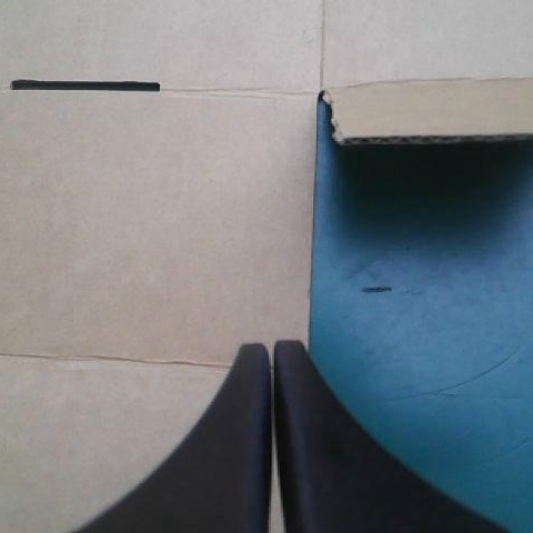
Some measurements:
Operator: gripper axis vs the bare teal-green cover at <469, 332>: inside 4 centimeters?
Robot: No.
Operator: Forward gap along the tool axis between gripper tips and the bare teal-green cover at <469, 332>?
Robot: Roughly 5.6 centimeters ahead of the tips.
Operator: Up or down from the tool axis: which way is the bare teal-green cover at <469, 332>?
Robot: Move the gripper down.
